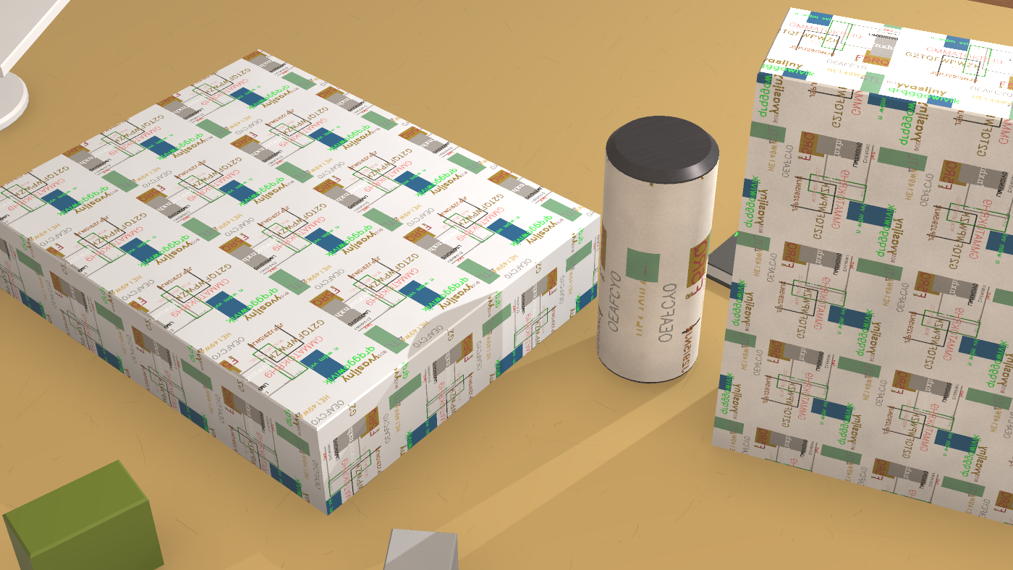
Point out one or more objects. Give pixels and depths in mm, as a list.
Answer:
- can [655,247]: 683 mm

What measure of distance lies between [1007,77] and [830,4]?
1.619 ft

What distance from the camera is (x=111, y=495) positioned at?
62.8 centimetres

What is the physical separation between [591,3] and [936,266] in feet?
1.66

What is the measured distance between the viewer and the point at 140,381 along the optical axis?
74.2 cm

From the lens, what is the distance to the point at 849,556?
2.160ft

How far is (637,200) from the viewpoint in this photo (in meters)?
0.67

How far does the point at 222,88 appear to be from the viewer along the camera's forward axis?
857 mm

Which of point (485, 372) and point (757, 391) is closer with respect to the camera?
point (757, 391)

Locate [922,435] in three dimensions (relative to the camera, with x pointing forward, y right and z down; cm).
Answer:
(65.8, 18.9, 6.8)

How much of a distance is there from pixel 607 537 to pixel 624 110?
0.36 metres

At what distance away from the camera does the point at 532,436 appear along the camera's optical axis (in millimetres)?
717

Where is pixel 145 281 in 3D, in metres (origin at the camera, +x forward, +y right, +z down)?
(0.720, -0.179, -0.002)

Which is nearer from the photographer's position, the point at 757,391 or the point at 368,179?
the point at 757,391

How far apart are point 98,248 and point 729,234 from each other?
13.88 inches

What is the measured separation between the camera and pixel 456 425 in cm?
72.3

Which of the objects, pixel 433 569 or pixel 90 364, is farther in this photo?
pixel 90 364

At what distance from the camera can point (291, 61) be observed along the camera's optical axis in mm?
991
